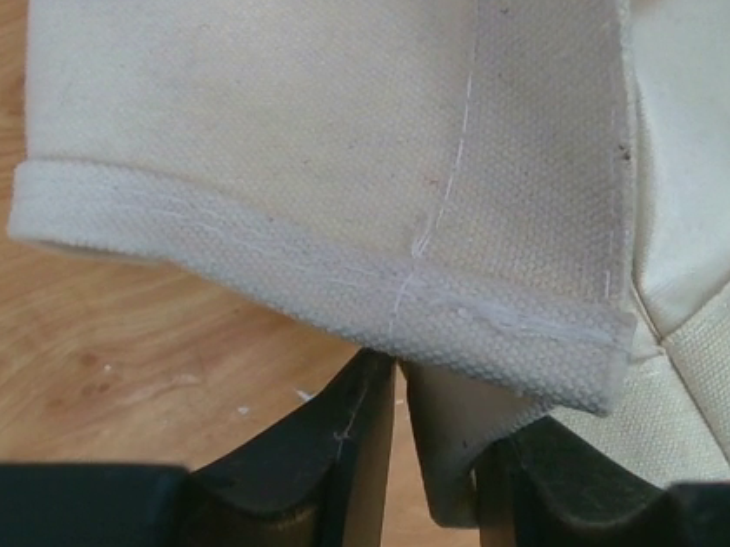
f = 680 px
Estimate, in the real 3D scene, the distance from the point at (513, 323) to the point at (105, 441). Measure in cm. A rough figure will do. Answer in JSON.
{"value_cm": 22}

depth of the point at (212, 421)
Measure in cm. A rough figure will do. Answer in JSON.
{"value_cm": 26}

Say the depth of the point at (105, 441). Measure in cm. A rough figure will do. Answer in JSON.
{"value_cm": 26}

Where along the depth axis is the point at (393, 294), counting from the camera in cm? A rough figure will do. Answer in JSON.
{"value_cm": 8}

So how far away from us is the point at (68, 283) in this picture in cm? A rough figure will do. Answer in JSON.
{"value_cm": 26}

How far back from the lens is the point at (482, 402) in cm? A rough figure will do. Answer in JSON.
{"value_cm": 10}

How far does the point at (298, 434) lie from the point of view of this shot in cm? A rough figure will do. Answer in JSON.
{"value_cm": 9}

